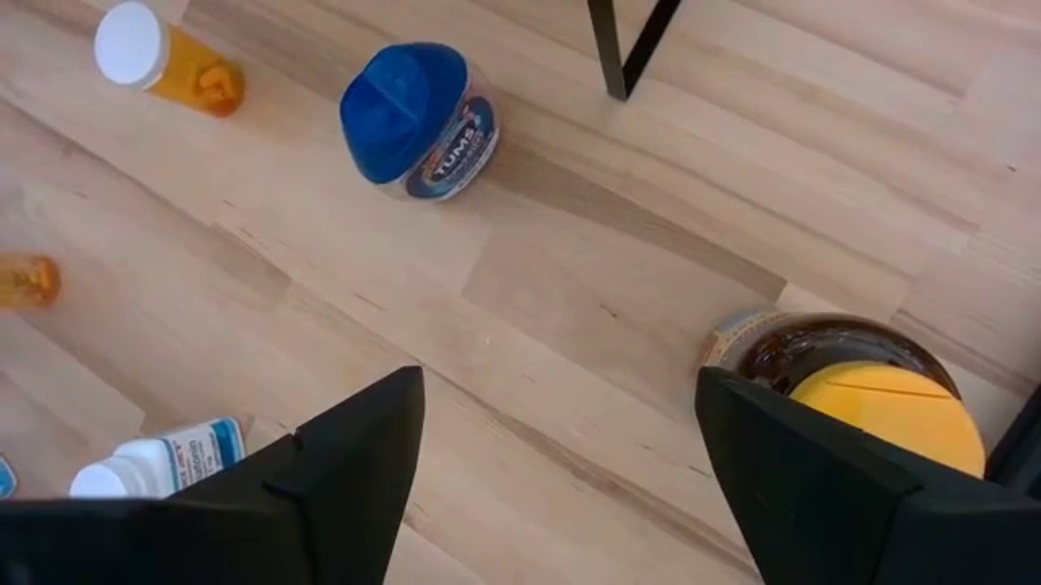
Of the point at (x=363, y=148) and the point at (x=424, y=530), the point at (x=424, y=530) is lower.
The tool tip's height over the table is 18.6 cm.
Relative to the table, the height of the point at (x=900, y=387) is 13.3 cm.
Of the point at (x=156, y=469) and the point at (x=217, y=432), the point at (x=217, y=432) is lower.
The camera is 29.5 cm above the table.
